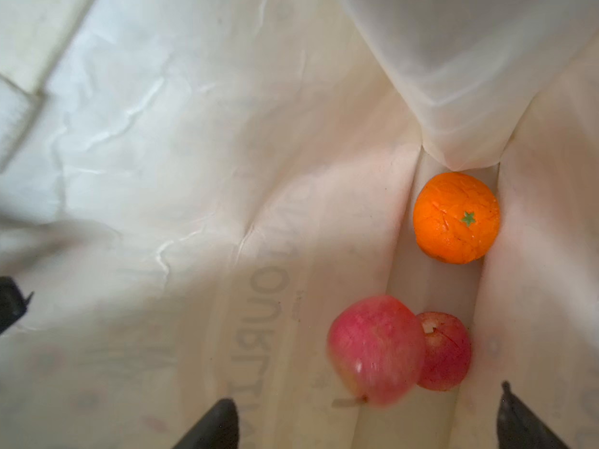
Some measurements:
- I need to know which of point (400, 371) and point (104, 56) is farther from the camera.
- Point (400, 371).
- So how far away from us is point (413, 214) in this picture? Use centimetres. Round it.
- About 24cm.
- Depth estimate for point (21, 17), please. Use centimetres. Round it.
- About 8cm.
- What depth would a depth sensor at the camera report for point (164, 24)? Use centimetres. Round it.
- About 9cm.
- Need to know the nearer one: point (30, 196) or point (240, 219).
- Point (30, 196).
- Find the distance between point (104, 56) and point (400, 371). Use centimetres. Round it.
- About 17cm.
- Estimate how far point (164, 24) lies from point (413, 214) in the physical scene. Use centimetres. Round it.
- About 20cm.
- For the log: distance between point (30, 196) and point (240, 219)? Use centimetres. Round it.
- About 8cm.
